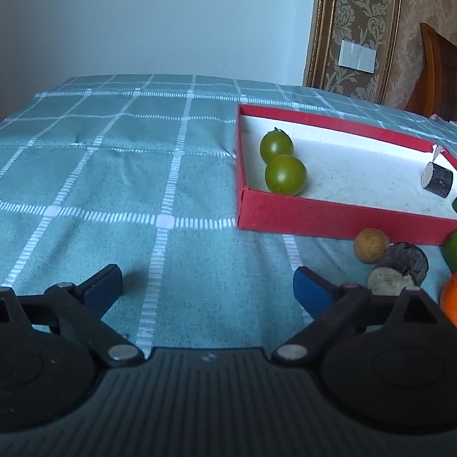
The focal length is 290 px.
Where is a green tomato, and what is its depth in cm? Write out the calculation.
Position in the image: (286, 173)
Edges: (265, 171), (306, 178)
Size in pixels = √((306 − 265)² + (178 − 171)²) = 42 px
Actual size ≈ 3.3 cm
Distance from the camera = focal length × actual size ÷ size in pixels = 290 × 3.3 ÷ 42 = 22.8 cm
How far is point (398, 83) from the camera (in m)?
0.95
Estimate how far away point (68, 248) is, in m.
0.17
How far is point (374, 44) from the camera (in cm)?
77.0
